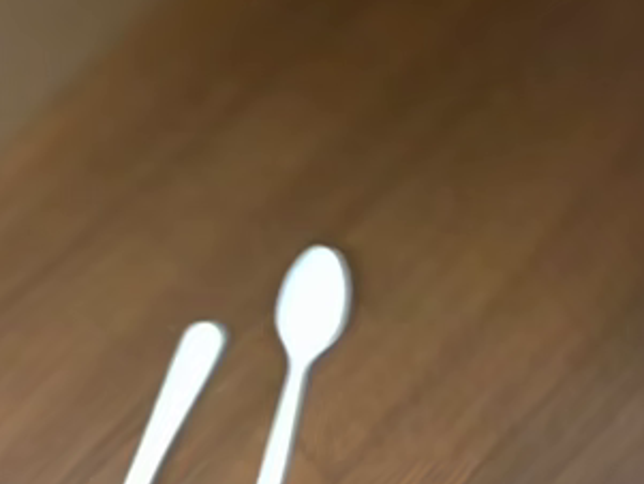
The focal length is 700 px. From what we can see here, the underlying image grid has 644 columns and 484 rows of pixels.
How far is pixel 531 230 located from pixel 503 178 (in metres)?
0.036

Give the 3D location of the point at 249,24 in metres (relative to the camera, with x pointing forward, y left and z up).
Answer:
(0.504, 0.053, 0.154)

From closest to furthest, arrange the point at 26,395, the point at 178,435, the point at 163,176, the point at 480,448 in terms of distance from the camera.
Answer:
the point at 480,448, the point at 178,435, the point at 26,395, the point at 163,176

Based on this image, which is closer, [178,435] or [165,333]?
[178,435]

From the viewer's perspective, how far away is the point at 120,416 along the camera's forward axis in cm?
38.6

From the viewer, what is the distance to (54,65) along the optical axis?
49.7 centimetres

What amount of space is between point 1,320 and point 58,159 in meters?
0.121

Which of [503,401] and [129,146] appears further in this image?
[129,146]

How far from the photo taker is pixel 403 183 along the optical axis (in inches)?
16.82

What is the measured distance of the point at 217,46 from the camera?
50.0 centimetres

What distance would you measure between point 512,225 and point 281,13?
22.7cm

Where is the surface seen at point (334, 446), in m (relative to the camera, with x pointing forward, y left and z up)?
(0.362, -0.006, -0.108)

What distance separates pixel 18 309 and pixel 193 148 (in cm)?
15.5

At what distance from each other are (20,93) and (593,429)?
0.425 metres

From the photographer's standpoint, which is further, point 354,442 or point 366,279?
point 366,279

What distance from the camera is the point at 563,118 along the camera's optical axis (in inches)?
16.91

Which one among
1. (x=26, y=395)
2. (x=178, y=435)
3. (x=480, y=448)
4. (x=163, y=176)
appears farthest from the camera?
(x=163, y=176)

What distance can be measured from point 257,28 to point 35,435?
312 mm

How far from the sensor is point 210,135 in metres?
0.465

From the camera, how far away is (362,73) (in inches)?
18.44

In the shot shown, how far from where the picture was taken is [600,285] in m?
0.381

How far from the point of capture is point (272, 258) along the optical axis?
417 mm

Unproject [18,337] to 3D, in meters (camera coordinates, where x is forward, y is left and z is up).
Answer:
(0.419, 0.192, -0.060)
